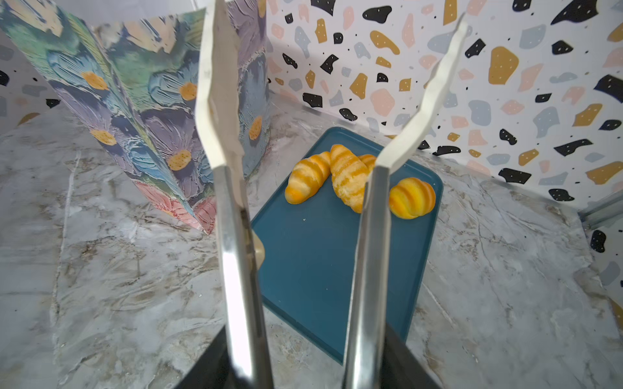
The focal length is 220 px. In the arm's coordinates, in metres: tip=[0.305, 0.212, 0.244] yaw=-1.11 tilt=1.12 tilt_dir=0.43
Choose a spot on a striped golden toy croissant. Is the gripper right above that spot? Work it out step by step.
Striped golden toy croissant: pixel (310, 172)
Spot straight below the gripper: (292, 351)
Gap right in the image ≈ 0.023 m
Gap up in the image ≈ 0.246 m
Image right, in the arm's axes = (cos(yaw), sin(yaw)) = (cos(-1.11), sin(-1.11)) = (0.445, -0.896)
Image up, in the arm's axes = (-sin(yaw), cos(yaw)) = (0.896, 0.445)
Move = gap right × image right + gap up × image up = 0.023 × (0.445, -0.896) + 0.246 × (0.896, 0.445) = (0.231, 0.089) m
Goal = tip + move = (0.305, 0.212) + (0.231, 0.089) = (0.536, 0.301) m
Length of the move = √(0.231² + 0.089²) = 0.248 m
Lined up (within 0.02 m)? 0.248 ≥ 0.02, so no
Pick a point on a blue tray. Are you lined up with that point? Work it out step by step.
Blue tray: pixel (308, 232)
Spot straight below the gripper: (292, 351)
Gap right in the image ≈ 0.021 m
Gap up in the image ≈ 0.152 m
Image right, in the arm's axes = (cos(yaw), sin(yaw)) = (cos(-1.11), sin(-1.11)) = (0.445, -0.896)
Image up, in the arm's axes = (-sin(yaw), cos(yaw)) = (0.896, 0.445)
Move = gap right × image right + gap up × image up = 0.021 × (0.445, -0.896) + 0.152 × (0.896, 0.445) = (0.146, 0.049) m
Goal = tip + move = (0.305, 0.212) + (0.146, 0.049) = (0.451, 0.261) m
Length of the move = √(0.146² + 0.049²) = 0.154 m
Lined up (within 0.02 m)? 0.154 ≥ 0.02, so no
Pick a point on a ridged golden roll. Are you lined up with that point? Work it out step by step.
Ridged golden roll: pixel (412, 195)
Spot straight below the gripper: (292, 351)
Gap right in the image ≈ 0.196 m
Gap up in the image ≈ 0.203 m
Image right, in the arm's axes = (cos(yaw), sin(yaw)) = (cos(-1.11), sin(-1.11)) = (0.445, -0.896)
Image up, in the arm's axes = (-sin(yaw), cos(yaw)) = (0.896, 0.445)
Move = gap right × image right + gap up × image up = 0.196 × (0.445, -0.896) + 0.203 × (0.896, 0.445) = (0.269, -0.085) m
Goal = tip + move = (0.305, 0.212) + (0.269, -0.085) = (0.574, 0.127) m
Length of the move = √(0.269² + (-0.085)²) = 0.282 m
Lined up (within 0.02 m)? 0.282 ≥ 0.02, so no
